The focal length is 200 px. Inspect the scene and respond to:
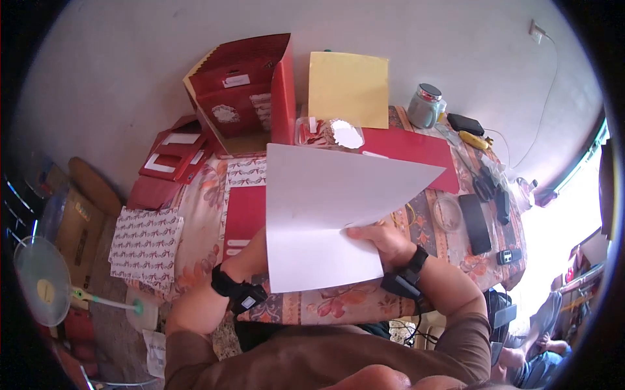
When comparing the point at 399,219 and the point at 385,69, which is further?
the point at 385,69

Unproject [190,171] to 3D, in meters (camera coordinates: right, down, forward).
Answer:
(-0.304, -0.046, 0.447)

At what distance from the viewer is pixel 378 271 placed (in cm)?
28.2

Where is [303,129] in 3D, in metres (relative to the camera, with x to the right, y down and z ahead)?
(-0.016, -0.152, 0.491)

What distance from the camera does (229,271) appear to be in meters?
0.28

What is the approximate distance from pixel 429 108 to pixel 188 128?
0.72 metres

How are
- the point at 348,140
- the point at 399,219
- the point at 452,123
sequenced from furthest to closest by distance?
the point at 452,123
the point at 348,140
the point at 399,219

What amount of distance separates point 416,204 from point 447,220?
3.50 inches

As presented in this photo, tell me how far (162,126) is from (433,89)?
908 mm

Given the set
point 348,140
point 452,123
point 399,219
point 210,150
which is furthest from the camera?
point 452,123

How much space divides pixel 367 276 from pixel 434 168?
0.18 m

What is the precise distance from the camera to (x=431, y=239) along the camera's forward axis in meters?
0.35

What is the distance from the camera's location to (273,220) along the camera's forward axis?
258 mm

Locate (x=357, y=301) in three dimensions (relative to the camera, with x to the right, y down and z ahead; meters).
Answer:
(0.085, 0.201, 0.312)

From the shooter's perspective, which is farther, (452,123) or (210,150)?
(452,123)

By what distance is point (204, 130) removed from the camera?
51.8 centimetres

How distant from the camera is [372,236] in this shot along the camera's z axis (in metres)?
0.29

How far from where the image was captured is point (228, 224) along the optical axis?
15.42 inches

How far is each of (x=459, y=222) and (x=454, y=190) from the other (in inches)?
3.25

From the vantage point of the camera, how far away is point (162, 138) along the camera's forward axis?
0.52m

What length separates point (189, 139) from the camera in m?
0.50

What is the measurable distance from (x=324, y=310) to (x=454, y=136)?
2.022 feet
